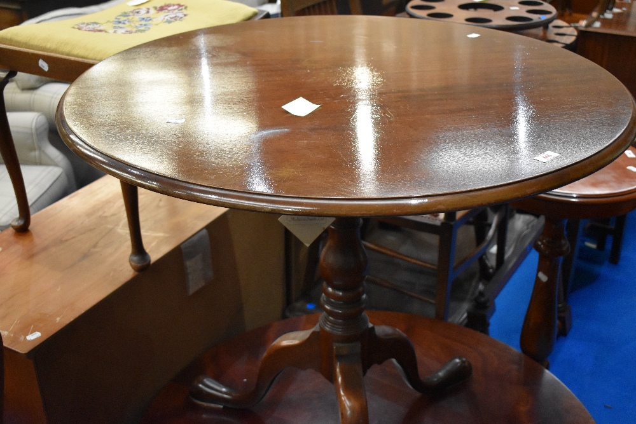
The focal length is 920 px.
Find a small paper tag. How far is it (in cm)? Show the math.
Location: (306, 226)
Endpoints: (280, 222), (330, 224)
Apparent span = sqrt((330 - 280)^2 + (224 - 222)^2) = 50 px
Actual span ≈ 7.9 cm
Depth = focal length * actual span / apparent span = 920 * 7.9 / 50 = 145.4 cm
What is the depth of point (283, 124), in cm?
142.1
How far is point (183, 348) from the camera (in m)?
1.98
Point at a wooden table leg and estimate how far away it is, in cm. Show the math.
Location: (545, 293)
Endpoints: (536, 360), (555, 218)
Apparent span = sqrt((555 - 536)^2 + (360 - 218)^2) = 143 px
Actual span ≈ 29.1 cm
Depth = focal length * actual span / apparent span = 920 * 29.1 / 143 = 187.2 cm
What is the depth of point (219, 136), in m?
1.38
